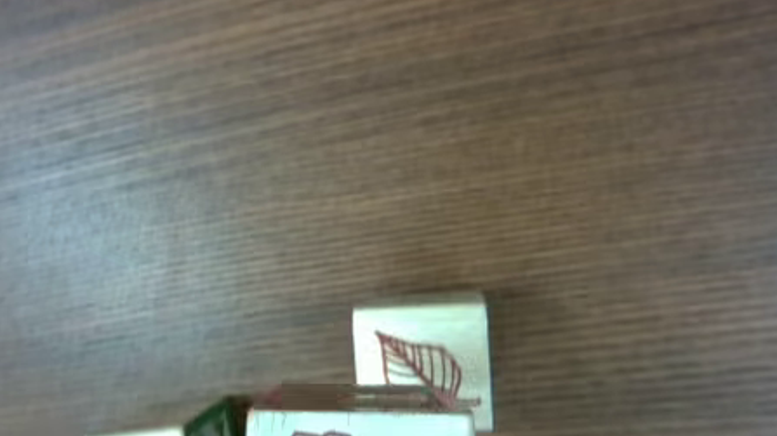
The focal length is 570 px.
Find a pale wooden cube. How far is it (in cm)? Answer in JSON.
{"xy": [421, 334], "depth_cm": 12.9}
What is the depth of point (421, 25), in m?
0.154
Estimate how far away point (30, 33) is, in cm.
17.4
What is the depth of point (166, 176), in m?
0.169
